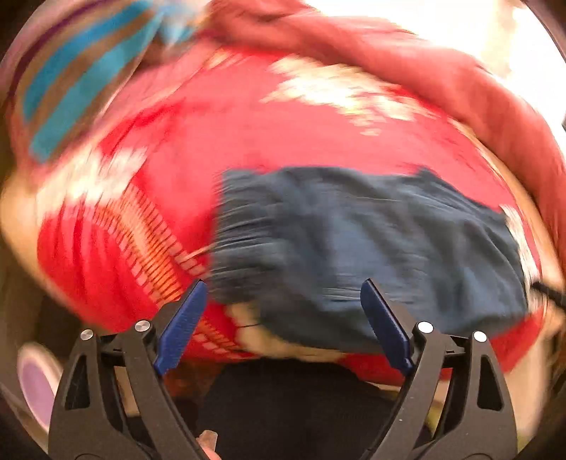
What depth does the camera see pixel <368, 198> at, in cm? A rough figure will do. Number only. Answer: 20
What depth does the camera see pixel <239, 298> at, in cm? A rough figure will do. Number only. Answer: 14
What depth does the camera see pixel <451, 136> at, in cm? A rough figure will do. Number only. Answer: 40
What depth does the camera see pixel <406, 214> at, in cm? A rough figure will do. Number only. Answer: 20
What depth does the camera see pixel <307, 58> at, in cm? A rough figure will do. Number only. Answer: 48
What depth does the camera see pixel <242, 361> at, in cm? A rough figure will do. Number only. Answer: 15
Length of the straight line joining pixel <329, 368> and pixel <242, 361>, in cm? A rough figure will do. Number only. Answer: 7
